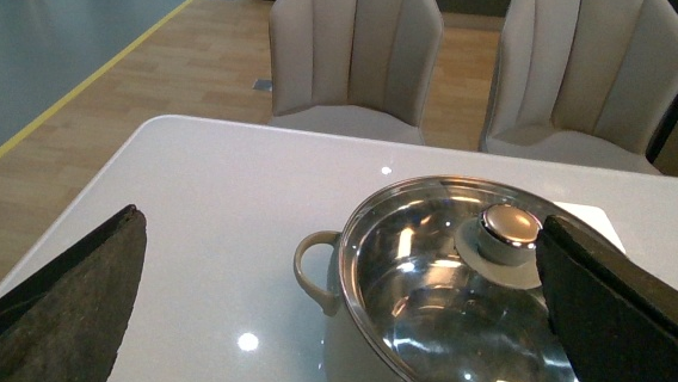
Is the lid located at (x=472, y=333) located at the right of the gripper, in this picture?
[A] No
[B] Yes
[B] Yes
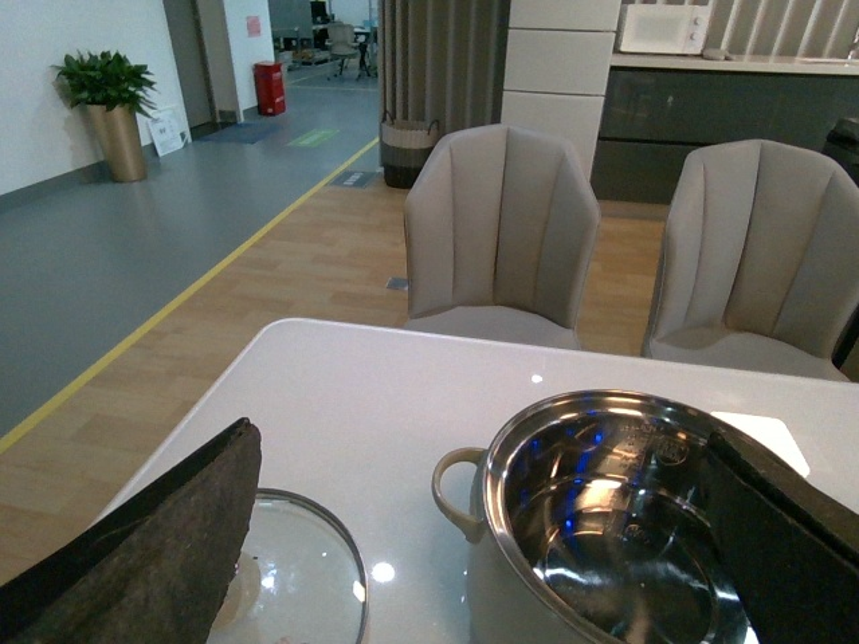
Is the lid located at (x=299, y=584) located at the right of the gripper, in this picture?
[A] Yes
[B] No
[B] No
